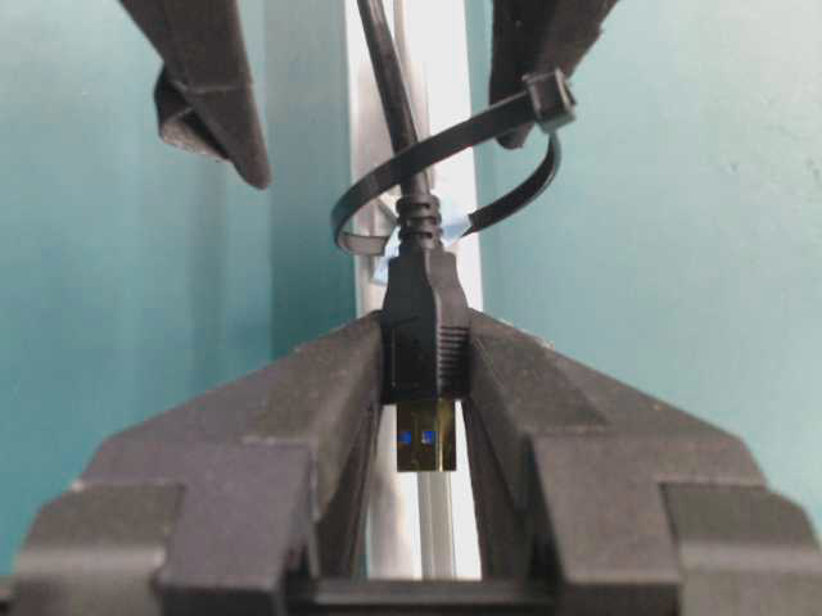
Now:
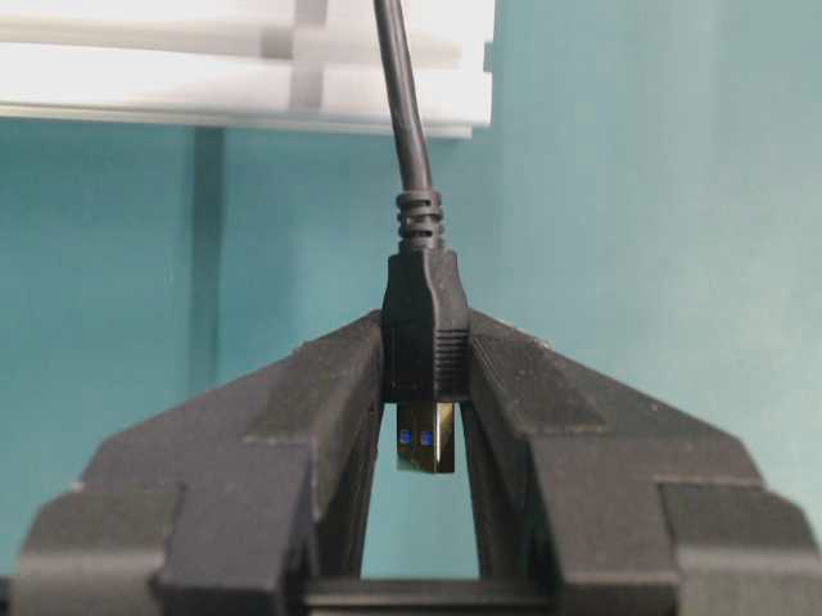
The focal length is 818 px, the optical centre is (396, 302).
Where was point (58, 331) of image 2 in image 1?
out of view
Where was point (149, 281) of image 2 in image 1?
out of view
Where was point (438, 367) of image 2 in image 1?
moved
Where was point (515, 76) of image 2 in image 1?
out of view
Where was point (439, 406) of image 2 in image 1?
moved
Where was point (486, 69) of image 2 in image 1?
out of view
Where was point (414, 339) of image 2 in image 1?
moved
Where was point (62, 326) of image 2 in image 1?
out of view
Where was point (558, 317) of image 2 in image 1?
out of view
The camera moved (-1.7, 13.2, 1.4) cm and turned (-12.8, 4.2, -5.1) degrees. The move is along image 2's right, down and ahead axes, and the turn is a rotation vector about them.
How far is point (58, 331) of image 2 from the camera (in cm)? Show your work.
Same point in image 1: out of view, so can't triangulate
Depth ~ 19.8 cm
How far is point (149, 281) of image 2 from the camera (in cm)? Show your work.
Same point in image 1: out of view, so can't triangulate
Depth ~ 20.0 cm
